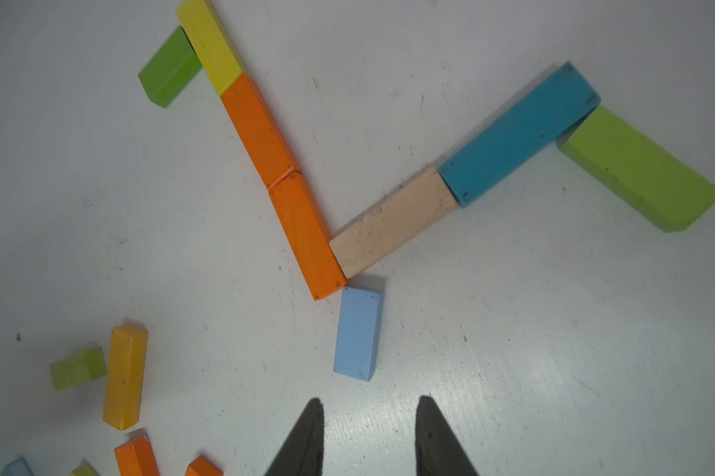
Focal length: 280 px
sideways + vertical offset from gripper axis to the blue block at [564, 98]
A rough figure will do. Right by 11 centimeters, then up by 9 centimeters
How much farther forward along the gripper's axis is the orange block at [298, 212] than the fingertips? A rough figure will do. ~13 centimeters
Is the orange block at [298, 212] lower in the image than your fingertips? Nope
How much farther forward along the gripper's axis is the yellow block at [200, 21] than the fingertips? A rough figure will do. ~22 centimeters
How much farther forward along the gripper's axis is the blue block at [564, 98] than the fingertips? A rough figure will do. ~11 centimeters
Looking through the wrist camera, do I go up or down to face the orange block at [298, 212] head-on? Up
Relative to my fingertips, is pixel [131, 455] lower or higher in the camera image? Lower
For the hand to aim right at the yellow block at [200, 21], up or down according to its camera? Up
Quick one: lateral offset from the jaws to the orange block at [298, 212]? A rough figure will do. Left by 4 centimeters
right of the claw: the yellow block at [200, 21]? Nope
